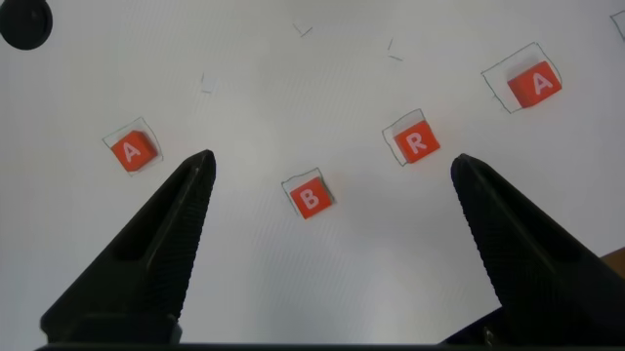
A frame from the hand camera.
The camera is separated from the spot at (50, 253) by 329 millimetres.
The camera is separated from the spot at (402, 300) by 306 millimetres.
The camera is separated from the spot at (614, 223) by 290 millimetres.
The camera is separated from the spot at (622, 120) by 286 millimetres.
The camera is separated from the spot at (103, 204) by 323 millimetres.
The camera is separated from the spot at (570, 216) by 293 millimetres.
